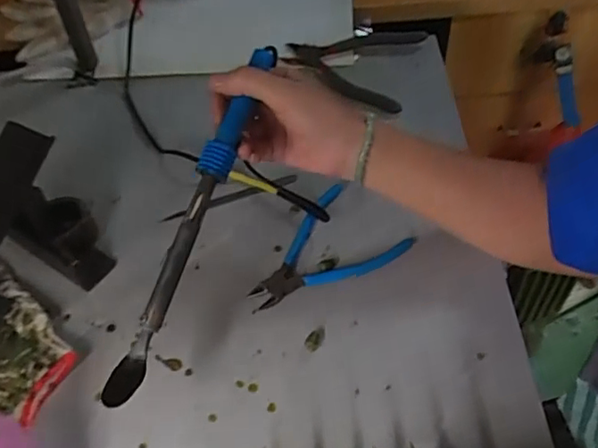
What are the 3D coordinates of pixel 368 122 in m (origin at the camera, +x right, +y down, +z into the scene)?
(0.054, -0.079, 0.433)

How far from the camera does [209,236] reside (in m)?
0.54

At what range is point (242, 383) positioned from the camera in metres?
0.45

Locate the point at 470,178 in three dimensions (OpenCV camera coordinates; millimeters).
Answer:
(155, -41, 500)

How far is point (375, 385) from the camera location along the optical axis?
1.422ft

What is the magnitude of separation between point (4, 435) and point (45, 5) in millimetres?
686

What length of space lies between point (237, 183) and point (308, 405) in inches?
9.86

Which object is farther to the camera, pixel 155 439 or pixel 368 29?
pixel 368 29

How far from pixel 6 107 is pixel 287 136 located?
19.99 inches

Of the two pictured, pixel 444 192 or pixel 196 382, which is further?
pixel 444 192

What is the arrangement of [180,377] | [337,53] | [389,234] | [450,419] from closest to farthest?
[450,419], [180,377], [389,234], [337,53]

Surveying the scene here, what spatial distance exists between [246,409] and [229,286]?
119 mm

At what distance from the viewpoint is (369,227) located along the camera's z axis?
52.5 cm

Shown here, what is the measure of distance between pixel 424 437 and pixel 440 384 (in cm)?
4.3

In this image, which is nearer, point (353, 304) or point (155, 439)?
point (155, 439)

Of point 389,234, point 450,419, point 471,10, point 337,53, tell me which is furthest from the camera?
point 471,10

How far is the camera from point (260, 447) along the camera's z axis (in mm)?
415

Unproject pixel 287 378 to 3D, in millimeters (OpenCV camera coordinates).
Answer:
(-9, 125, 446)

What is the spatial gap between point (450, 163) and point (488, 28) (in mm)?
416

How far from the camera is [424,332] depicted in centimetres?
45.9

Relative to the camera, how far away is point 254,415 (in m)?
0.43

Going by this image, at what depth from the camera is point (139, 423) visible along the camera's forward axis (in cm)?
43.3

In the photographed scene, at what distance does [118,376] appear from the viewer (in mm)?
384
